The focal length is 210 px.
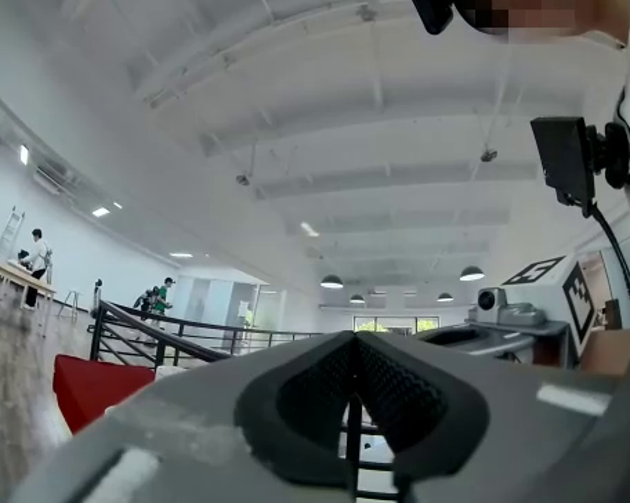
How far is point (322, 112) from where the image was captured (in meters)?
2.283

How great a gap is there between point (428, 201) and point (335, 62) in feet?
10.104

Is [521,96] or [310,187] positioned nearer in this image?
[521,96]

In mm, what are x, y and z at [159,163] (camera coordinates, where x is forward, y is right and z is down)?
(2557, -2308, -1183)

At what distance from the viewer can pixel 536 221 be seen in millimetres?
3029

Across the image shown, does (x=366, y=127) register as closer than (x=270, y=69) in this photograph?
No

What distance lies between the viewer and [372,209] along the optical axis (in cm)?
419.9

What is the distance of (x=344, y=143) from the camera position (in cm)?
271.3

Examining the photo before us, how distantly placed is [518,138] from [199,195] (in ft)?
16.948

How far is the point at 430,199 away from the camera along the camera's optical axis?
3587 mm

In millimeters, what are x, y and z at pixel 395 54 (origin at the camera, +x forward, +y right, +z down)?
(1419, 752, -1972)

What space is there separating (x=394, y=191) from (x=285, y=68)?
8.890 feet

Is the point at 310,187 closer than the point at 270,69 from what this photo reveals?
No

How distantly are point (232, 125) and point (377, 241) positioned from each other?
412.1 cm

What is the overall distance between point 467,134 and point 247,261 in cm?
471.1

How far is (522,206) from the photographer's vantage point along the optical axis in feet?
9.637

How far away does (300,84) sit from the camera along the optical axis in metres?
1.945

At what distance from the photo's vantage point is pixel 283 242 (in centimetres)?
569.8

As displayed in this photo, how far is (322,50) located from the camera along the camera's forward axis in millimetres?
1520

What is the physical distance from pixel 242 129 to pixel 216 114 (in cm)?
42.9

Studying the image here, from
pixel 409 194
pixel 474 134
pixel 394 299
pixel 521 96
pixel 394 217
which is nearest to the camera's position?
pixel 521 96

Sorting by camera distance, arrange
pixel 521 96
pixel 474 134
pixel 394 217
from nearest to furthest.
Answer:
pixel 521 96
pixel 474 134
pixel 394 217

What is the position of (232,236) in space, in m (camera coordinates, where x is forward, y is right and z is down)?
(4.121, -1.659, -0.266)
